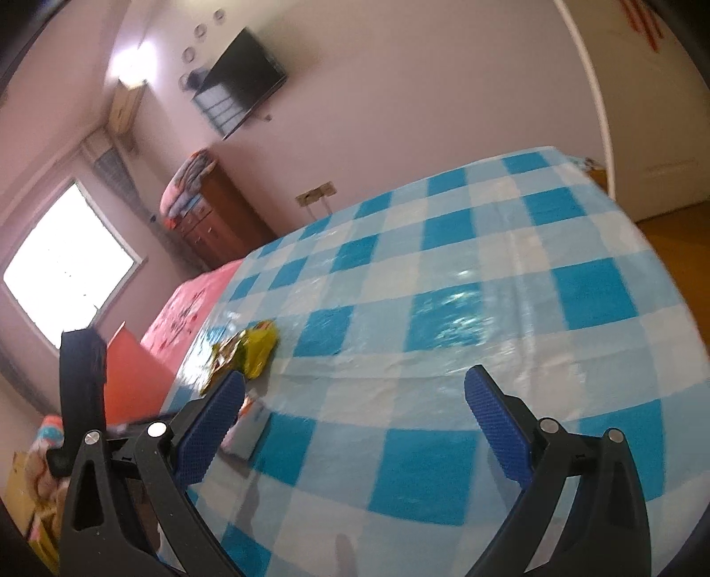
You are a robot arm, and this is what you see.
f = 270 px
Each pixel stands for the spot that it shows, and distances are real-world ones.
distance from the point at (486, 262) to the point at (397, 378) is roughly 0.117 m
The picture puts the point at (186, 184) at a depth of 1.585 m.
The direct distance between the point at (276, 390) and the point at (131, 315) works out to 2.878 m.
